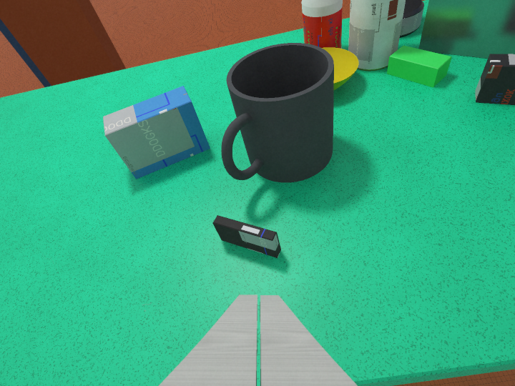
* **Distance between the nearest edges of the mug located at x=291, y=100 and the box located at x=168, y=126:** 5.3 cm
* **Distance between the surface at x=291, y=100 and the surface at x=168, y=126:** 15.9 cm
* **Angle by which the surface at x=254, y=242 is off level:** 90°
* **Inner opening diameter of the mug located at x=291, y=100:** 9.0 cm
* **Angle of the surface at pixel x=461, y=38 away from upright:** 0°
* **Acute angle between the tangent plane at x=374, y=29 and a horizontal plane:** 90°
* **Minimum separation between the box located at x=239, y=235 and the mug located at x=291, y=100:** 4.0 cm
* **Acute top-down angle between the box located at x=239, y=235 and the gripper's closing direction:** 24°
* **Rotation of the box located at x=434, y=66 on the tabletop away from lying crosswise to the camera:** 47°
